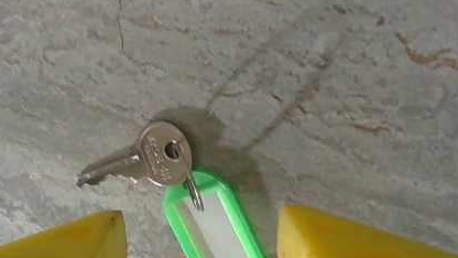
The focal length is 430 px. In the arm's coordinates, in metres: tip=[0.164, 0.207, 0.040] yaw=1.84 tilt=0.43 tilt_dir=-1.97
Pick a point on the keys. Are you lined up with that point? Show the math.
Keys: at (216, 237)
Spot straight below the gripper: (234, 178)
Offset right in the picture: about -0.006 m
Offset up in the picture: about -0.019 m
Picture right, in the arm's axes = (cos(yaw), sin(yaw)) = (cos(1.84), sin(1.84)) = (-0.266, 0.964)
Picture up, in the arm's axes = (-sin(yaw), cos(yaw)) = (-0.964, -0.266)
Move = offset right * picture right + offset up * picture up = -0.006 * (-0.266, 0.964) + (-0.019) * (-0.964, -0.266) = (0.020, -0.001) m
Target = tip + move = (0.164, 0.207) + (0.020, -0.001) = (0.184, 0.206) m
Length of the move = sqrt(0.020^2 + (-0.001)^2) = 0.02002 m
Lined up (within 0.02 m)? 0.02002 >= 0.02, so no
